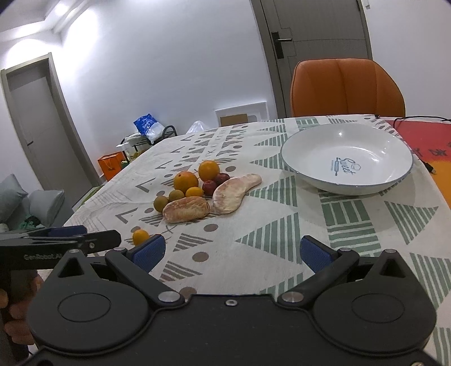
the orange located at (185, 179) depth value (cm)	32.9
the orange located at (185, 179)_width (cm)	4.1
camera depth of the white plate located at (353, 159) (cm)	30.0
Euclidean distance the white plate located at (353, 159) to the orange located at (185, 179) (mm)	274
